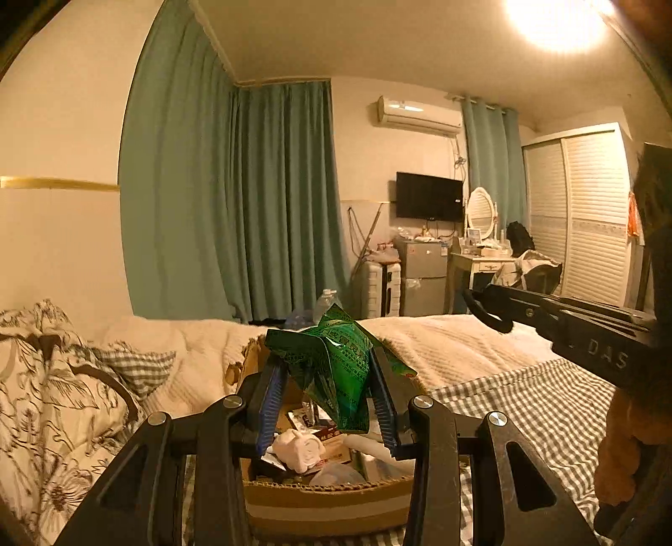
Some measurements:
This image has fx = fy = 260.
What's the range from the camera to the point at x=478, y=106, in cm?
197.7 cm.
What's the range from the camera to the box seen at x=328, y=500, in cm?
16.2 cm.
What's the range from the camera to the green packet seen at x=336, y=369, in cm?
10.1 cm.
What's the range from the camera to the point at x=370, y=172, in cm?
221.5 cm.
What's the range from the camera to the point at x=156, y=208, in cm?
92.7 cm.
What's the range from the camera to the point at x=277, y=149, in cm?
215.5 cm.
